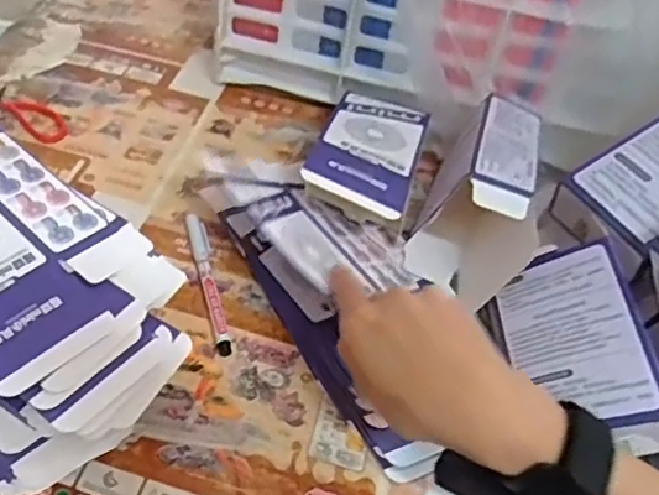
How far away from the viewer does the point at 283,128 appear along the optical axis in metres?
0.689

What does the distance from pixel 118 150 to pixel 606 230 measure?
1.290 feet

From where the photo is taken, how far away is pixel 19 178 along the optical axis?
44.2 cm

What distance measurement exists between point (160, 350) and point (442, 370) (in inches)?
6.02

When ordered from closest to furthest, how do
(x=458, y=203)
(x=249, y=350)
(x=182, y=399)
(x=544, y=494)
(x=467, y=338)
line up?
(x=544, y=494), (x=467, y=338), (x=182, y=399), (x=249, y=350), (x=458, y=203)

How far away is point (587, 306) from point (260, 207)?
219 millimetres

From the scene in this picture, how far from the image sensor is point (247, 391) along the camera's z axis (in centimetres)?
46.2

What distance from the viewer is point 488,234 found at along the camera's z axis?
539 millimetres

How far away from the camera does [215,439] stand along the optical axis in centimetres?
42.6

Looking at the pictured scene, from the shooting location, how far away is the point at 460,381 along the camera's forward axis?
0.366 metres

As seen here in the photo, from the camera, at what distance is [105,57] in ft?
2.413

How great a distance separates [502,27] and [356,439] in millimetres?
369

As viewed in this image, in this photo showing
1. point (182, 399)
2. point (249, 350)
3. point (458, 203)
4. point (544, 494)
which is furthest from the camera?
point (458, 203)

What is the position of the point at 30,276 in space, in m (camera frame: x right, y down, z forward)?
(-0.176, 0.016, 0.390)

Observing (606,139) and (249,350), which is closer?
(249,350)

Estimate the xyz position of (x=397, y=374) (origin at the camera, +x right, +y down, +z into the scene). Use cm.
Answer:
(3.3, 6.6, 36.9)

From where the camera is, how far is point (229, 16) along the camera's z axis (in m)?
0.696

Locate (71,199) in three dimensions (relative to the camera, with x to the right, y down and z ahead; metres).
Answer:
(-0.167, -0.031, 0.438)

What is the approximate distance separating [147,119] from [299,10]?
0.171 metres

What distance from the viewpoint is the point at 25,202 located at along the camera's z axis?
1.404 ft

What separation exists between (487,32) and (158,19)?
37.7 centimetres

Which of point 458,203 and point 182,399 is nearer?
point 182,399
